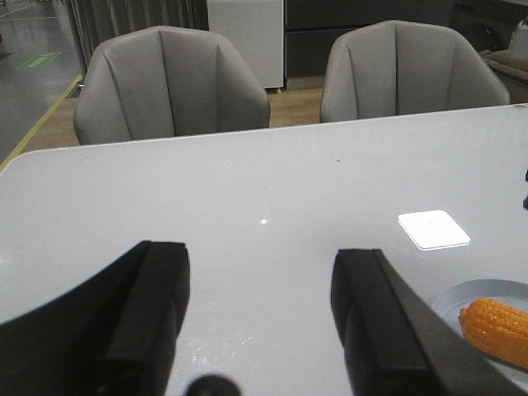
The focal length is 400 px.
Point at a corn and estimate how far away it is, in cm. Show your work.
Location: (493, 326)
Opposite edges: (488, 353), (508, 305)
Size in the image = √((508 − 488)² + (353 − 305)²) = 52 px
Actual size ≈ 4.9 cm
Distance from the camera = focal length × actual size ÷ size in the image = 400 × 4.9 ÷ 52 = 37.7 cm
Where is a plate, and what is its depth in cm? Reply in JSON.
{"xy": [508, 292], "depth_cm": 45.7}
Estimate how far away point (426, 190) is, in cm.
65.9
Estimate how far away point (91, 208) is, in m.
0.65
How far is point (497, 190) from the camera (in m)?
0.65
